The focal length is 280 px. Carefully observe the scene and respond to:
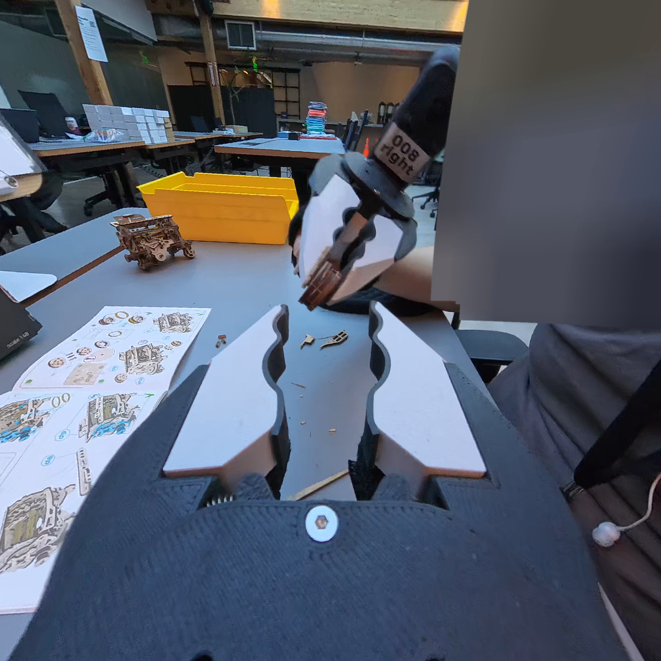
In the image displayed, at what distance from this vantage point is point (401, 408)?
7.7 centimetres

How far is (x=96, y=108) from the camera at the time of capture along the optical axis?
94.41 inches

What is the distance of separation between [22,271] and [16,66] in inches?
233.19

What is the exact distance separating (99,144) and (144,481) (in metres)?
2.89

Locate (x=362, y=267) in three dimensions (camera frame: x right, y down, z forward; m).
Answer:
(0.018, -0.036, 0.157)

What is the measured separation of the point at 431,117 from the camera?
192 mm

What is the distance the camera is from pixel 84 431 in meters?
0.23

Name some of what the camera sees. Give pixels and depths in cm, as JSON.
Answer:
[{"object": "open instruction sheets", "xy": [107, 354], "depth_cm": 30.1}, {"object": "grey counter", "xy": [232, 275], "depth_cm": 48.0}, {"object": "yellow bin", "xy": [221, 207], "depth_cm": 55.1}, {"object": "partly built wooden model", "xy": [153, 237], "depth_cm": 46.6}]

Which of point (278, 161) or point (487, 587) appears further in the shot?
point (278, 161)

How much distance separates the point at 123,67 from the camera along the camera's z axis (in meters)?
4.96

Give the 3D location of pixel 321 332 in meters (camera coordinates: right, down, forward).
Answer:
(-0.012, 0.002, 0.365)

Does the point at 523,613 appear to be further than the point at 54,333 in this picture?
No

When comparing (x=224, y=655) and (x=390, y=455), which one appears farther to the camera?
(x=390, y=455)

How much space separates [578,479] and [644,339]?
127 millimetres

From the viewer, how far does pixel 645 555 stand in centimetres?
20.9

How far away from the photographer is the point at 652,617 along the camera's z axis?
204mm

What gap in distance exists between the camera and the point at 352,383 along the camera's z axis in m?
0.29

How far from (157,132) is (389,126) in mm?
3629
